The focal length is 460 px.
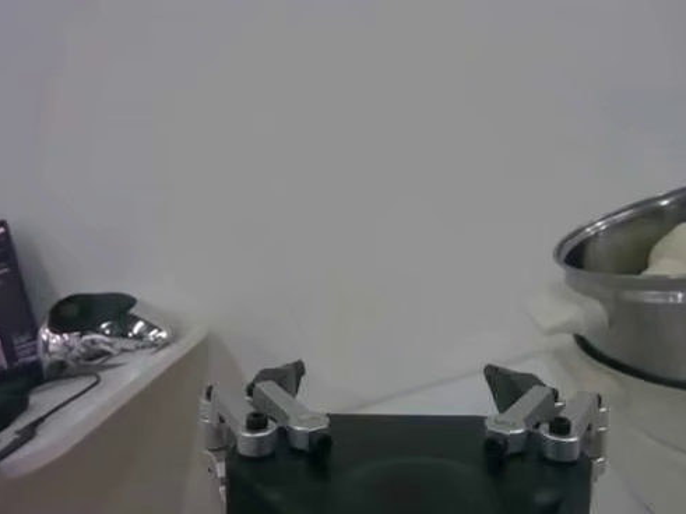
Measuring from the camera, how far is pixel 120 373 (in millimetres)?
603

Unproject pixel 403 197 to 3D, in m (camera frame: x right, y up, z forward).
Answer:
(0.088, 0.086, 0.662)

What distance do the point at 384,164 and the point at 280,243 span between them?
196mm

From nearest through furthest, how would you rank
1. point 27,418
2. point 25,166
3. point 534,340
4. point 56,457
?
point 56,457 → point 27,418 → point 534,340 → point 25,166

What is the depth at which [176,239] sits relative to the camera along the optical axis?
72.5cm

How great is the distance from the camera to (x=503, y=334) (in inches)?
26.67

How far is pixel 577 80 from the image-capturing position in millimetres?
595

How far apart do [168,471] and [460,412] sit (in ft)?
1.738

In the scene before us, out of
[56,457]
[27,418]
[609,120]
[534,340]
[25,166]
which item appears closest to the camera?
[56,457]

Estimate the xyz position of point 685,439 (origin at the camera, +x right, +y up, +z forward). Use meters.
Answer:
(0.225, -0.120, 0.282)

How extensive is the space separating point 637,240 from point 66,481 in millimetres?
971

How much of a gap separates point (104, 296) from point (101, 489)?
0.381 metres

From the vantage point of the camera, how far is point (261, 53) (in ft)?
2.155

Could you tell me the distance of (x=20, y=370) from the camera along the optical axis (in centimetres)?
74.3

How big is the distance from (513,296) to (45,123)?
74.8 cm

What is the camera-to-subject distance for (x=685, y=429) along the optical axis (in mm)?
279

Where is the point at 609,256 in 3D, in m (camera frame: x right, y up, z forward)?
(0.259, 0.001, 0.426)

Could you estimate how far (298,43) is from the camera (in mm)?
647

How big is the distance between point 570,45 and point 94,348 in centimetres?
78.2

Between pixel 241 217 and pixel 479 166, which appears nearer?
pixel 479 166

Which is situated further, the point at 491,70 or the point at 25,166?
the point at 25,166

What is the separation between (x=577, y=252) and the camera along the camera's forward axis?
0.410 meters

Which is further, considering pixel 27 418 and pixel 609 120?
pixel 609 120
